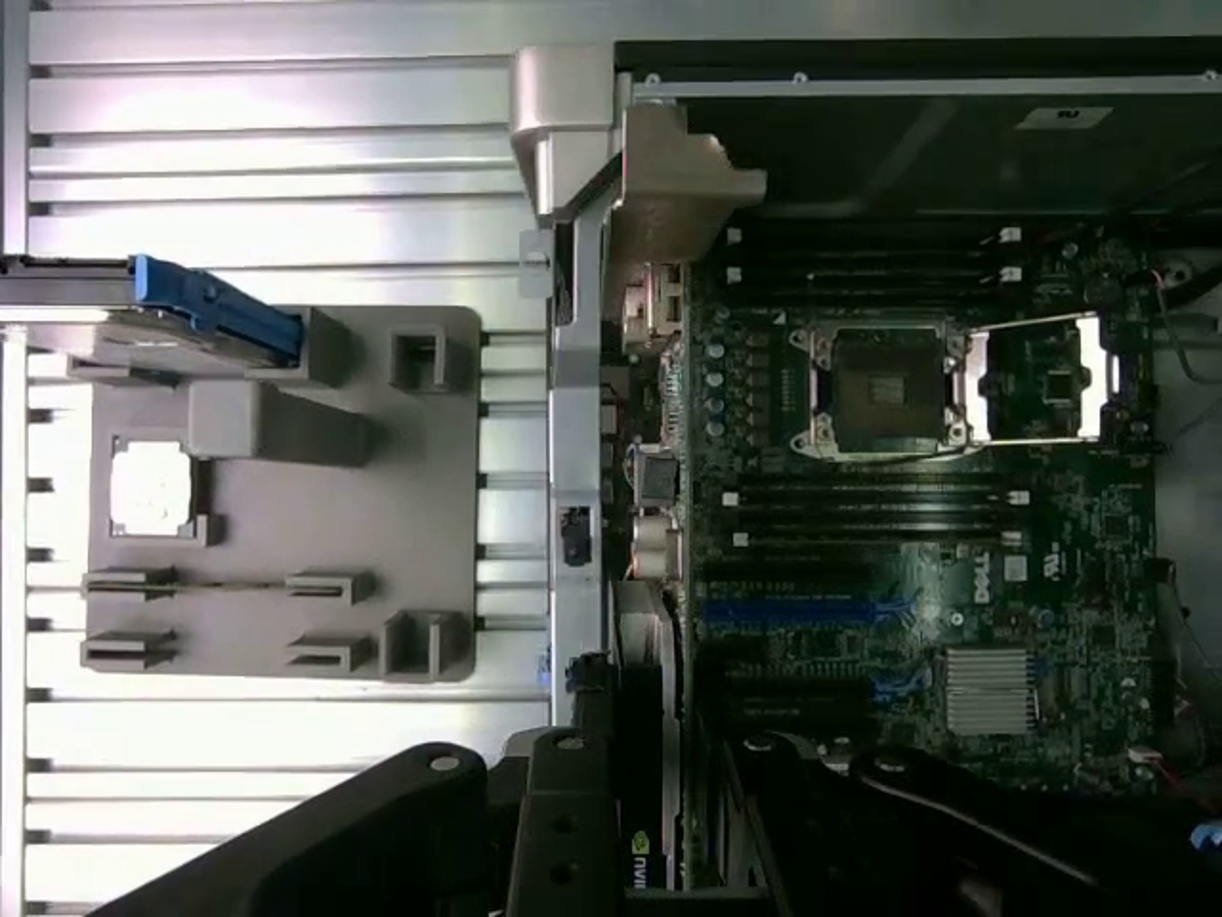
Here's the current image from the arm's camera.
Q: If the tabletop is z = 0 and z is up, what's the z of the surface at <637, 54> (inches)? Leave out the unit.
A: 6.5
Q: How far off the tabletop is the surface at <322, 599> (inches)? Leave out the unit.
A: 1.1
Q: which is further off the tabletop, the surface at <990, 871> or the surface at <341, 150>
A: surface at <990, 871>
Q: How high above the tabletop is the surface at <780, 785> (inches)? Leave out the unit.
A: 12.5
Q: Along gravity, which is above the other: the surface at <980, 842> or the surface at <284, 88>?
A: surface at <980, 842>
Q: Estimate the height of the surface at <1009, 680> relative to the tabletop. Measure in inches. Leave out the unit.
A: 0.6
